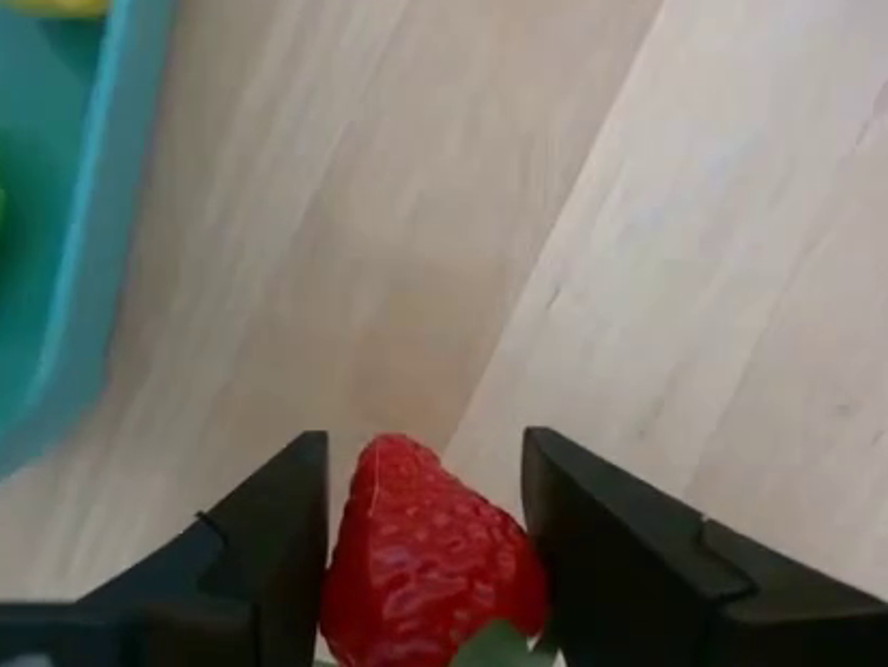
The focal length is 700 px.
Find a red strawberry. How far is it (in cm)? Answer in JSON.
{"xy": [437, 573], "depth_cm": 8.4}
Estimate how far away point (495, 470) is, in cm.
14.2
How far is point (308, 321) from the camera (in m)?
0.144
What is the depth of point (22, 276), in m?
0.145
